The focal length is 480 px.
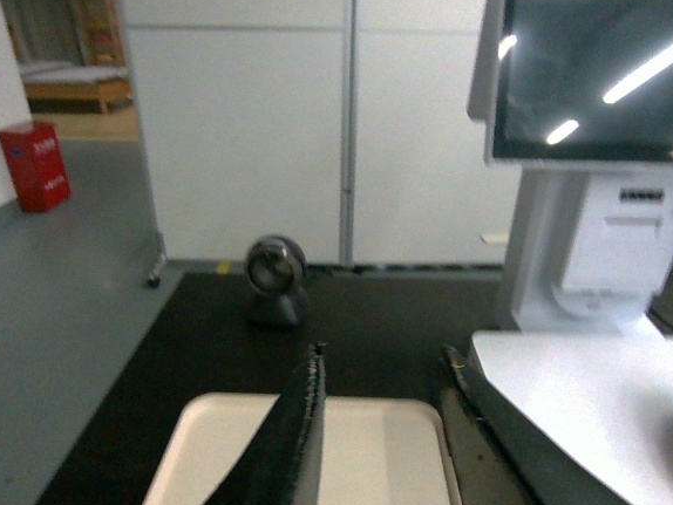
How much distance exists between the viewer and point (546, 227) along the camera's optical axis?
0.575 meters

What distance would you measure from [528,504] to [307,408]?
0.118ft

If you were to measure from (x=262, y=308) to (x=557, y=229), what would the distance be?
0.412 meters

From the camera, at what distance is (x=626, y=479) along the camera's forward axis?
39.0 centimetres

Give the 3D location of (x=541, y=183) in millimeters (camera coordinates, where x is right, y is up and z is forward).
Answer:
(246, 83, 568)

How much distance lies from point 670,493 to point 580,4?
44.7cm

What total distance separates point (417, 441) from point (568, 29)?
0.455 meters

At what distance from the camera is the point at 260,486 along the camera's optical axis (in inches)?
2.53

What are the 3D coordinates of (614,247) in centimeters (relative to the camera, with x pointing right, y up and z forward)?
(32.3, 0.5, 54.6)

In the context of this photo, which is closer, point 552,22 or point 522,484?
point 522,484

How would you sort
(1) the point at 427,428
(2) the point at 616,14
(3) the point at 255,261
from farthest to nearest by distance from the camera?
(3) the point at 255,261 > (1) the point at 427,428 > (2) the point at 616,14

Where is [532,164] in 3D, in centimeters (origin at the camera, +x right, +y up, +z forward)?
(20.0, 9.0, 48.1)

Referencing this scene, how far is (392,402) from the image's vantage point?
0.561 meters

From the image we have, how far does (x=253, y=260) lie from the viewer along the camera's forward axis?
674mm

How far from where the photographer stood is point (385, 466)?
1.613 ft

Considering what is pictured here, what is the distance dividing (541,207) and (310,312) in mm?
366

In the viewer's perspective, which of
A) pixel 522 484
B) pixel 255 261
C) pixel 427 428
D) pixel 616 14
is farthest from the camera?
pixel 255 261

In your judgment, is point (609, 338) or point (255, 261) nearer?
point (609, 338)

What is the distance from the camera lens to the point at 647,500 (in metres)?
0.373

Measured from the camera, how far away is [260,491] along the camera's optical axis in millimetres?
64

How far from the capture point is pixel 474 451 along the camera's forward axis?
80mm

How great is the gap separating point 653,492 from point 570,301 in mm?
262
